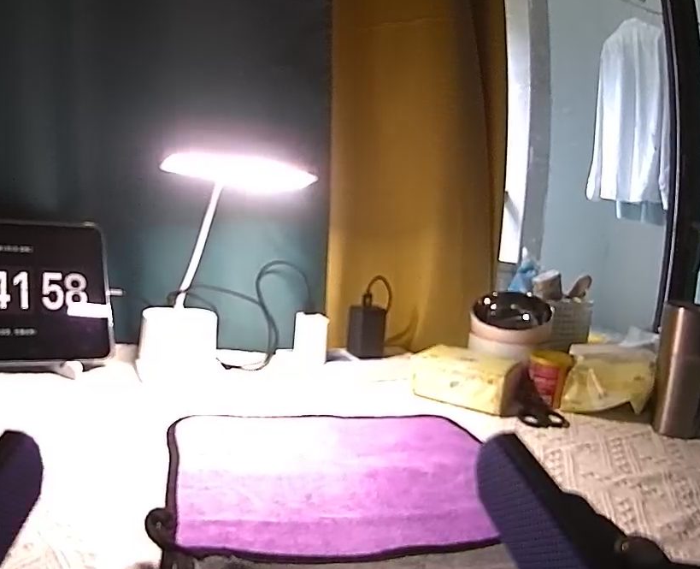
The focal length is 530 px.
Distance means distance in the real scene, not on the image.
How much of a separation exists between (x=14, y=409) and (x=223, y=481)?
0.766ft

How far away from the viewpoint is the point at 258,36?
698 mm

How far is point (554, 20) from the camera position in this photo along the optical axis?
210.2 centimetres

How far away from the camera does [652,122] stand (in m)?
1.831

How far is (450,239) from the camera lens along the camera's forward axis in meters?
0.753

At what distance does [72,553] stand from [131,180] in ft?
1.716

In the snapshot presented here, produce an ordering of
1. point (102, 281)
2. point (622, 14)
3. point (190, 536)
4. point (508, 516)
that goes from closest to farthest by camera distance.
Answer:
point (508, 516), point (190, 536), point (102, 281), point (622, 14)

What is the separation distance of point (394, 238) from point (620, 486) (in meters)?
0.463

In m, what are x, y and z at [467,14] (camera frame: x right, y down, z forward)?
(0.189, -0.395, 0.693)

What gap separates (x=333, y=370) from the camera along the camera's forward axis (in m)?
0.669

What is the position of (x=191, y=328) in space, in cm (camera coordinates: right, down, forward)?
(-19.0, 5.4, 61.0)

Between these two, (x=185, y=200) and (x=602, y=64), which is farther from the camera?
(x=602, y=64)

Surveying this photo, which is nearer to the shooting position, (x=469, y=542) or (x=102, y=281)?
(x=469, y=542)

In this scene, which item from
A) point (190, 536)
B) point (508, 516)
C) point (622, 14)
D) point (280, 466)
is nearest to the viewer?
point (508, 516)

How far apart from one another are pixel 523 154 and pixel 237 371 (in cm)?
215.7

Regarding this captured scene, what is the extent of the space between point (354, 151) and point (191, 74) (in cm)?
25.8

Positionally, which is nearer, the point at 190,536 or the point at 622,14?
the point at 190,536

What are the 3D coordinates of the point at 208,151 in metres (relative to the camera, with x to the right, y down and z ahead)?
(-0.190, -0.185, 0.684)

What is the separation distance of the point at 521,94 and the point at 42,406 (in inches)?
94.47

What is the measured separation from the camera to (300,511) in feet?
1.151

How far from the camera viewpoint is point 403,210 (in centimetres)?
74.9

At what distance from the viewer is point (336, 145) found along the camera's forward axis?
742 mm

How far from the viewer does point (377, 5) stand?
2.364ft
